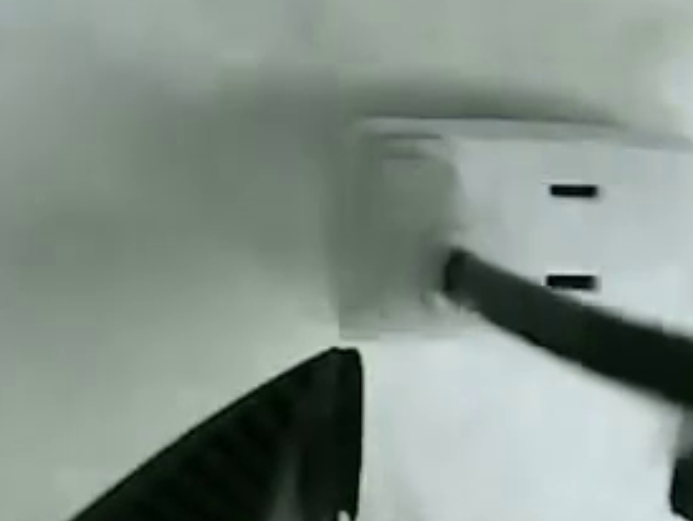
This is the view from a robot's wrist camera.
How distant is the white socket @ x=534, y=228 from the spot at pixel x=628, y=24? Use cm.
3.6 centimetres
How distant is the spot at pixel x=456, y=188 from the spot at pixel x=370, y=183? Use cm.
1.1 centimetres
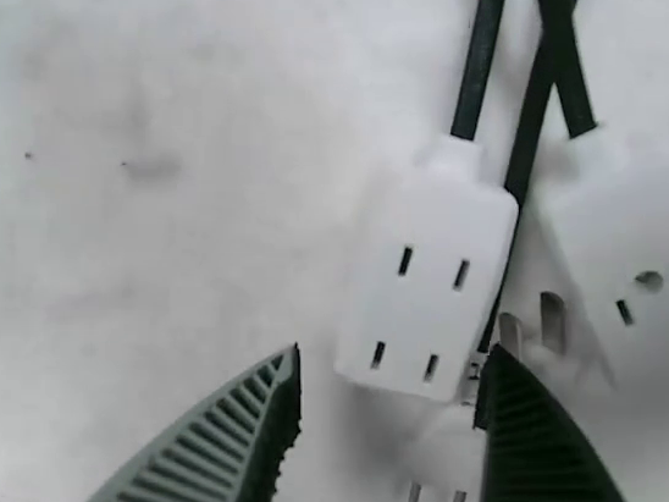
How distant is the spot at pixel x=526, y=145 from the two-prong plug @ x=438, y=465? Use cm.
8.3 centimetres
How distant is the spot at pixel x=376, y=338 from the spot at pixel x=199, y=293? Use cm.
4.9 centimetres
